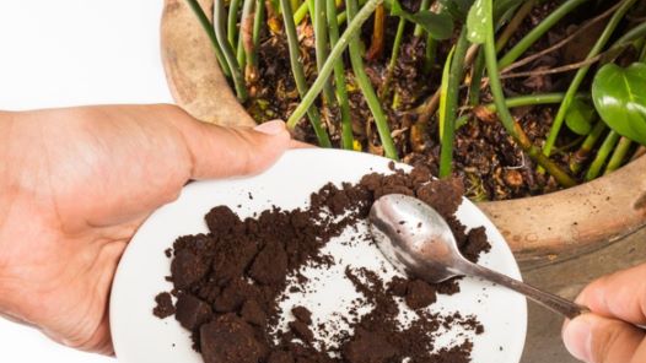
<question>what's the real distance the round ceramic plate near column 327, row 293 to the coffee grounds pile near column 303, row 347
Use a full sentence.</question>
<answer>The actual distance between the round ceramic plate near column 327, row 293 and the coffee grounds pile near column 303, row 347 is close to 2.8 centimetres.</answer>
